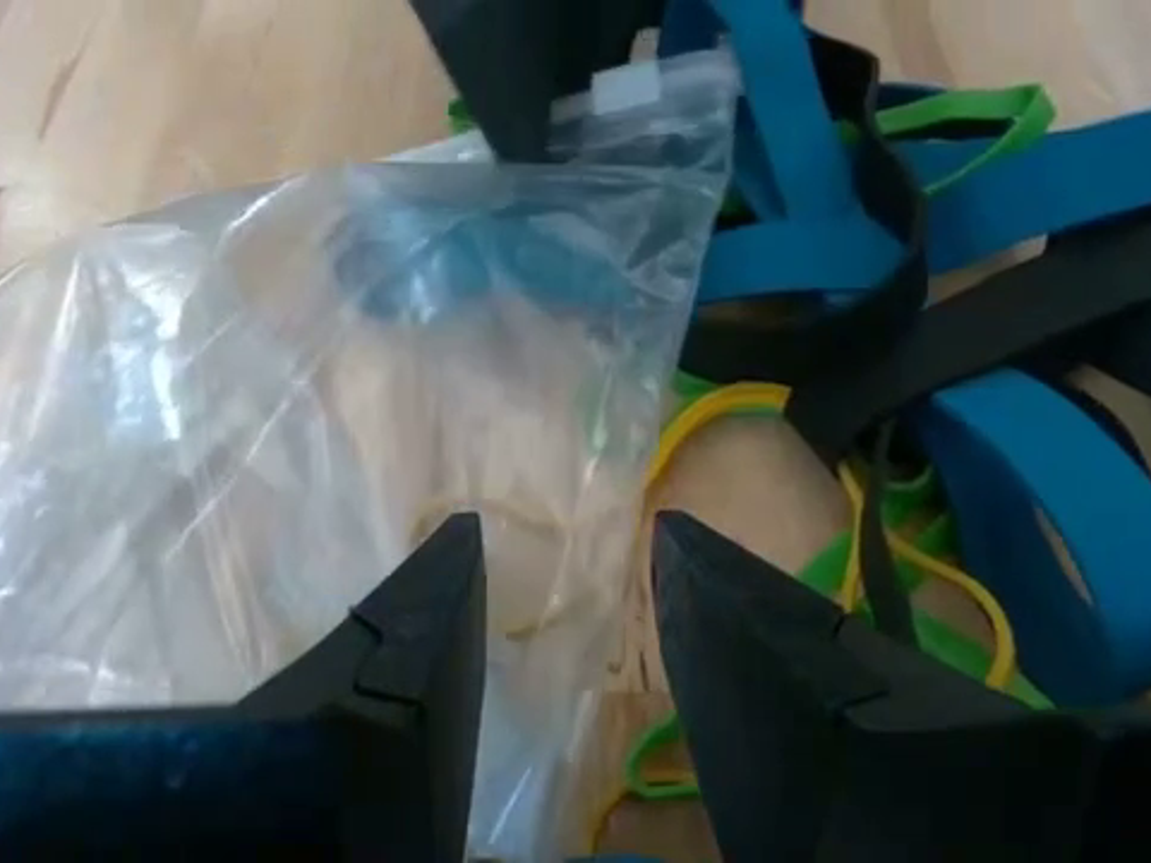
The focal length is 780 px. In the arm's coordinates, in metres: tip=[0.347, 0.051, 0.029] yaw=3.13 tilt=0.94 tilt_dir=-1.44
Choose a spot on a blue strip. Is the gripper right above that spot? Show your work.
Blue strip: at (1020, 451)
Going straight down, the gripper lands at: (605, 649)
Offset right in the picture ≈ 0.067 m
Offset up in the picture ≈ 0.018 m
Picture right, in the arm's axes = (cos(yaw), sin(yaw)) = (cos(3.13), sin(3.13)) = (-1.000, 0.012)
Picture up, in the arm's axes = (-sin(yaw), cos(yaw)) = (-0.012, -1.000)
Move = offset right · picture right + offset up · picture up = 0.067 · (-1.000, 0.012) + 0.018 · (-0.012, -1.000) = (-0.067, -0.017) m
Target = tip + move = (0.347, 0.051) + (-0.067, -0.017) = (0.280, 0.034) m
Distance to move = √((-0.067)² + (-0.017)²) = 0.069 m
Lined up (within 0.02 m)? 0.069 ≥ 0.02, so no
